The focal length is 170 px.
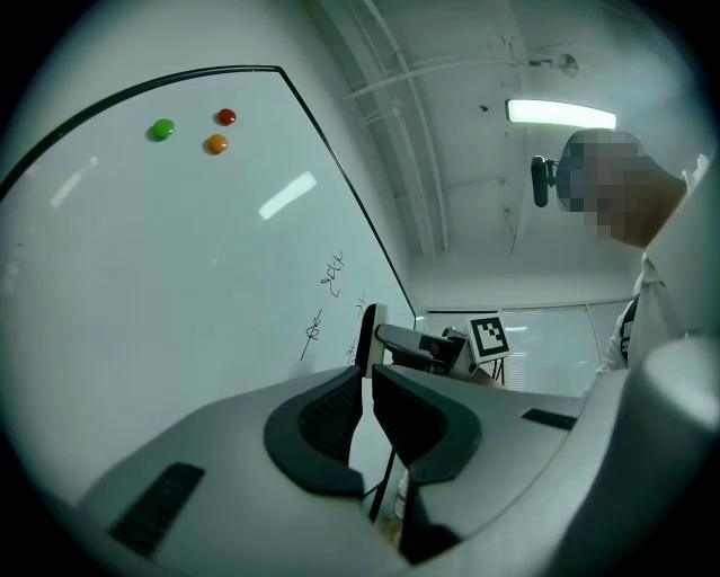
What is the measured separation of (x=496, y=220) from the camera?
6.643 feet

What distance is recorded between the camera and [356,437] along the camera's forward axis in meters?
0.394

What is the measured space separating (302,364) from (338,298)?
0.162 m

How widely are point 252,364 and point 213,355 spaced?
5.6 centimetres

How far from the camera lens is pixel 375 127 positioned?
1492 mm

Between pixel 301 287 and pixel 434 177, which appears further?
pixel 434 177

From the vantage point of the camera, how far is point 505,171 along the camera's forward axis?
145.5 centimetres

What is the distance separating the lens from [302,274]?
0.969 ft

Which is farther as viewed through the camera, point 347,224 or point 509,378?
point 509,378

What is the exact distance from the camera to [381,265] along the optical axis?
599 millimetres

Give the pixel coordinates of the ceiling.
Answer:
(451,114)

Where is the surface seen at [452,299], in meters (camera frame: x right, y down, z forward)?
(1.292, 0.153, 2.205)

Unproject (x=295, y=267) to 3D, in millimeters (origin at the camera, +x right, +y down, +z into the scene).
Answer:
(-111, -36, 284)

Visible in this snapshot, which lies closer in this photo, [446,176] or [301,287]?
[301,287]

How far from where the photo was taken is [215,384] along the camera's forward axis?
15.6 centimetres

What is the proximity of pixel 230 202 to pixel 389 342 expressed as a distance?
0.948 ft

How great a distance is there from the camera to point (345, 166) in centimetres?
107.8

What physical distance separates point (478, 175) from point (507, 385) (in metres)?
2.469
